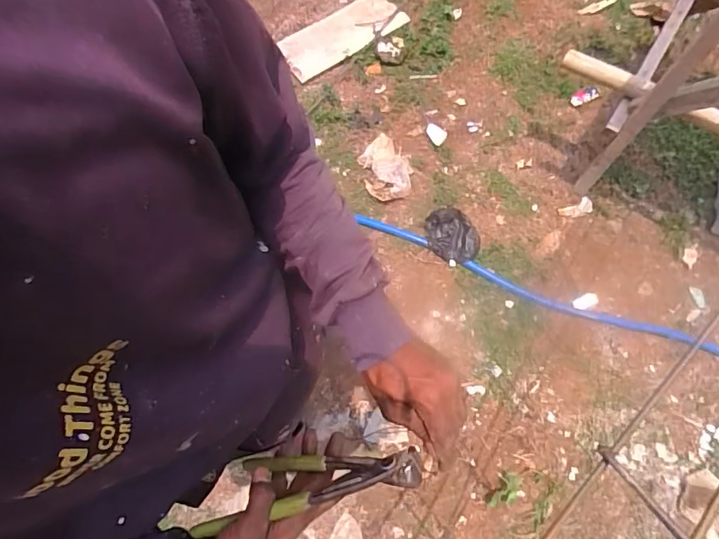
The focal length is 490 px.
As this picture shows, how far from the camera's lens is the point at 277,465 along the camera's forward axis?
49.0 cm

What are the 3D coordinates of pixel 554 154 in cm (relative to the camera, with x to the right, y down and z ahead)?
(66.9, -39.7, 168.1)

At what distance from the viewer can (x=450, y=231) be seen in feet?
5.020

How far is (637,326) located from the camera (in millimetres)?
1442

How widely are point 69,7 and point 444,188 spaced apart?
4.936 ft

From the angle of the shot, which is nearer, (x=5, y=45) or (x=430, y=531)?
(x=5, y=45)

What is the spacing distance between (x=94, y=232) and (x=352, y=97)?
1703 millimetres

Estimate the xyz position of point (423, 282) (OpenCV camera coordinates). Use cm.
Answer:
(20.2, 4.1, 154.0)

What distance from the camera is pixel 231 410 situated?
35.9cm

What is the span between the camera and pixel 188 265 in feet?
0.912

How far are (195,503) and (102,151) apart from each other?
0.446 metres

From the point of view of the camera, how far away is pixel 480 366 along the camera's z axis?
56.06 inches

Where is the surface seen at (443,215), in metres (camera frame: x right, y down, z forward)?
(0.263, -0.169, 1.523)

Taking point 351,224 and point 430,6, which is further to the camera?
point 430,6

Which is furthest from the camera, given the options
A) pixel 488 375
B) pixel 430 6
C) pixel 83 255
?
pixel 430 6

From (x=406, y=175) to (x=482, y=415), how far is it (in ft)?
2.533

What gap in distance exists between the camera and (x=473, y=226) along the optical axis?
152.7cm

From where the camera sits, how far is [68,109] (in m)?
0.191

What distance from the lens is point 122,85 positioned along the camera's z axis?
0.677 ft

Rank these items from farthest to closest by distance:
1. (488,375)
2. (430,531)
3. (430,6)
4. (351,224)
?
(430,6) → (488,375) → (430,531) → (351,224)

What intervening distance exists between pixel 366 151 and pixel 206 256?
142.1 centimetres

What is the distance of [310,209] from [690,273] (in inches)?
61.25

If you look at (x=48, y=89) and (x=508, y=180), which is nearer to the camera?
(x=48, y=89)
